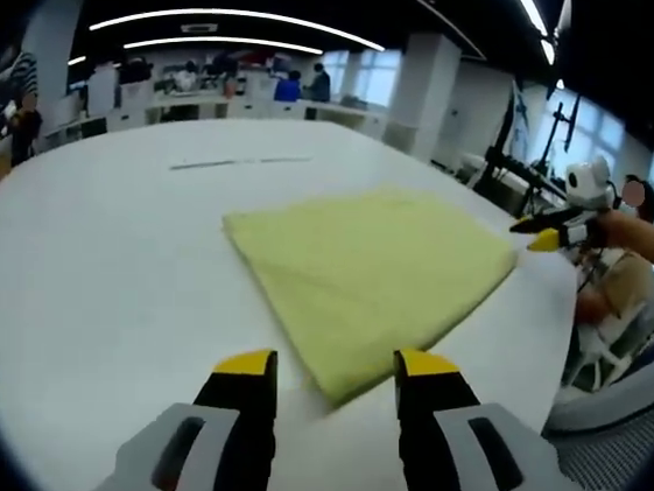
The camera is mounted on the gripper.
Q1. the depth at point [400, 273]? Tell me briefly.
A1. I'd estimate 0.240 m.

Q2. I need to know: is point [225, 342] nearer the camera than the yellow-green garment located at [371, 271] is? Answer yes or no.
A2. yes

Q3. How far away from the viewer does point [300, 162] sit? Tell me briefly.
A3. 0.486 m.

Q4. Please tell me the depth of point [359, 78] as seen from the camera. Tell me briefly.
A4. I'd estimate 4.643 m.

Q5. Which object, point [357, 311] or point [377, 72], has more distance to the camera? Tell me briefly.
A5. Point [377, 72] is more distant.

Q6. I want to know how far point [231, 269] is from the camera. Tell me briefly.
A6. 0.202 m from the camera.

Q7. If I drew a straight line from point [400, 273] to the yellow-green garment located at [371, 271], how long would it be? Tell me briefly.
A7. My estimate is 0.032 m.

